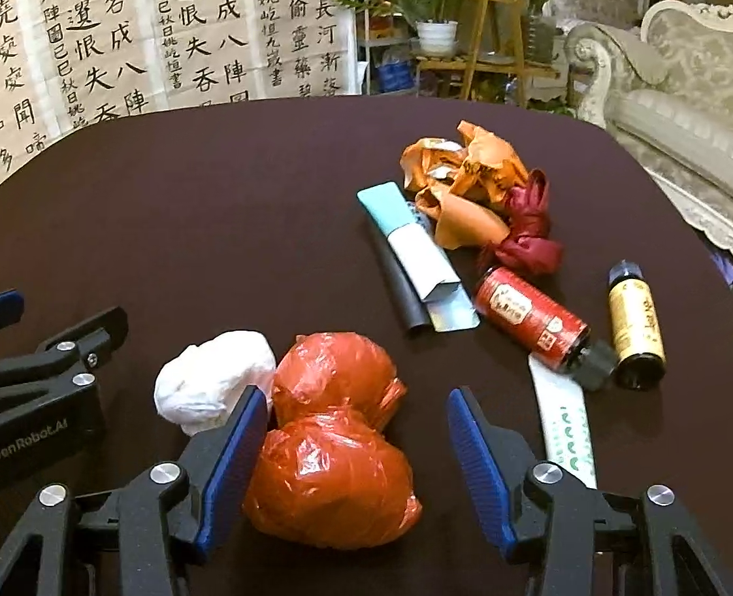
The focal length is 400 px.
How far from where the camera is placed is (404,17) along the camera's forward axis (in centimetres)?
130.4

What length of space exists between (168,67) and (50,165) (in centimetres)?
70.8

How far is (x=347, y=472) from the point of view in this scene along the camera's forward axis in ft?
0.32

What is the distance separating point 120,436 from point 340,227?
0.543 feet

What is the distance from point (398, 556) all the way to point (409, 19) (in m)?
1.60

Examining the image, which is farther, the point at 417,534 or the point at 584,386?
the point at 584,386

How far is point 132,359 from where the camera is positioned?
167mm

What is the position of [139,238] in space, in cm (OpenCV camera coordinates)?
(-15.3, -4.0, 23.9)

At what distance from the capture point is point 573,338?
14.6 cm

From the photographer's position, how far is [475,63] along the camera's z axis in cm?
122.8

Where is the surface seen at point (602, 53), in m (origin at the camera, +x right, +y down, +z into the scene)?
(0.994, -1.020, 1.243)

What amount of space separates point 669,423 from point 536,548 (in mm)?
125

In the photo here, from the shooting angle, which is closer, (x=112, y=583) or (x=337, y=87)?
(x=112, y=583)

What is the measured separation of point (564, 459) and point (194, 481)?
0.12 meters

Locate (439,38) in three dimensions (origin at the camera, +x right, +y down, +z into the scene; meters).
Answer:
(0.262, -0.915, 1.200)

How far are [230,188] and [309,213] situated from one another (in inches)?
3.00

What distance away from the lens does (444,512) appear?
120 millimetres

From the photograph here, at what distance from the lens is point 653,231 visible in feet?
0.79

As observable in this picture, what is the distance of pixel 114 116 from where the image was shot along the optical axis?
880mm

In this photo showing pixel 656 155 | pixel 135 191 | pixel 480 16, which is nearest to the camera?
pixel 135 191

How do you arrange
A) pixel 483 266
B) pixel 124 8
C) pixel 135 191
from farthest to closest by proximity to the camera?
pixel 124 8
pixel 135 191
pixel 483 266

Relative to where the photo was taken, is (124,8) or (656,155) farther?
(656,155)

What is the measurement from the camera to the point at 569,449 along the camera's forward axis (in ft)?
0.41
